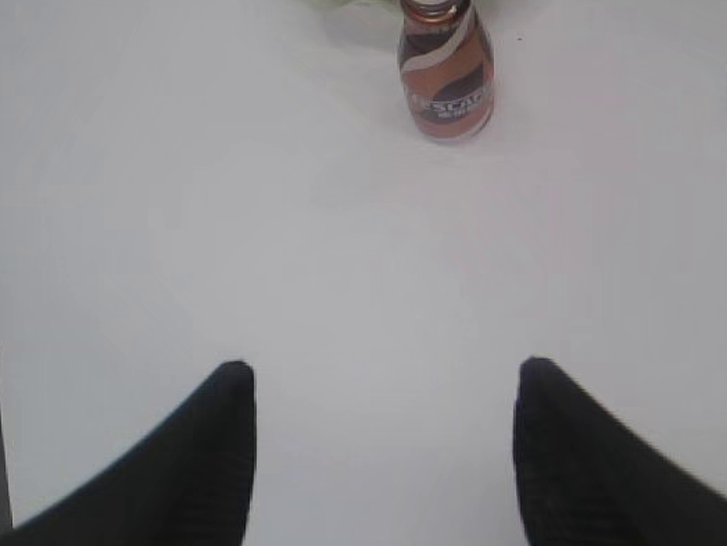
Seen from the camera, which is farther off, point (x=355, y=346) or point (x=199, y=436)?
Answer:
point (x=355, y=346)
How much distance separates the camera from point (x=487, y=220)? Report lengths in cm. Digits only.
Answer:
45.1
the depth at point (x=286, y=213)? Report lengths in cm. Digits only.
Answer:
48.0
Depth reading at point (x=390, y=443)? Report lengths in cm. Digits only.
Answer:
43.6
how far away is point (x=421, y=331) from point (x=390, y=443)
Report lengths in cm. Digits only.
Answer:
7.2
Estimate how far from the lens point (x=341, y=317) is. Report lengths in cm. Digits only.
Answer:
45.8
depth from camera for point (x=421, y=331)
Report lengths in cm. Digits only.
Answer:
44.6
